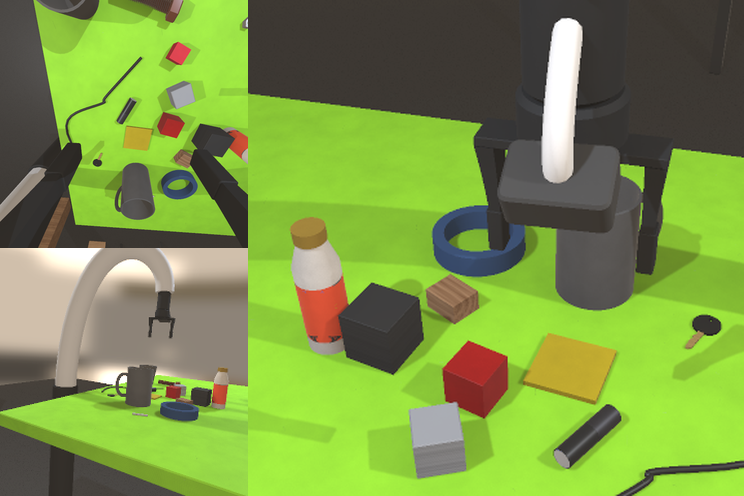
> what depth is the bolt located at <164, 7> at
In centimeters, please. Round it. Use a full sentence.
The range from the camera to the bolt located at <164, 7> is 21 cm.
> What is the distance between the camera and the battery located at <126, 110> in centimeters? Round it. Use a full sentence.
The distance between the camera and the battery located at <126, 110> comes out to 30 cm.
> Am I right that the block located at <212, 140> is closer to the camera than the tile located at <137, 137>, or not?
yes
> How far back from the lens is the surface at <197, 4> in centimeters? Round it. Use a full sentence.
The estimated depth of the surface at <197, 4> from the camera is 23 cm.
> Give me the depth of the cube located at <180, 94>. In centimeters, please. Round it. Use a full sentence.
The distance between the lens and the cube located at <180, 94> is 26 cm.
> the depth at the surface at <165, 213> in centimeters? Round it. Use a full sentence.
As far as I can tell, the surface at <165, 213> is 49 cm from the camera.
